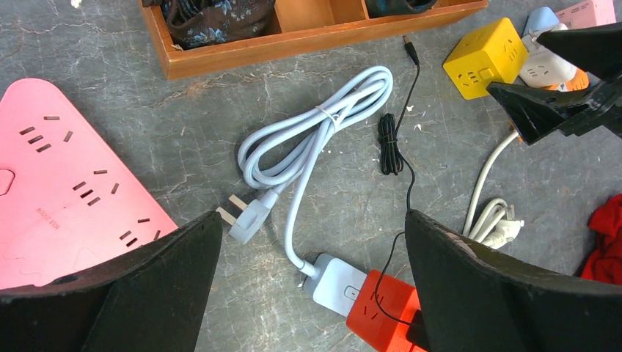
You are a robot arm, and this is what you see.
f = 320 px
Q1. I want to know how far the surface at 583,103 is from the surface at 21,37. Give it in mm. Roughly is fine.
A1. 421

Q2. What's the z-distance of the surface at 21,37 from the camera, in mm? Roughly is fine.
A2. 211

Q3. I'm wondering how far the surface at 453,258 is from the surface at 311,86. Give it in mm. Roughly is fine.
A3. 244

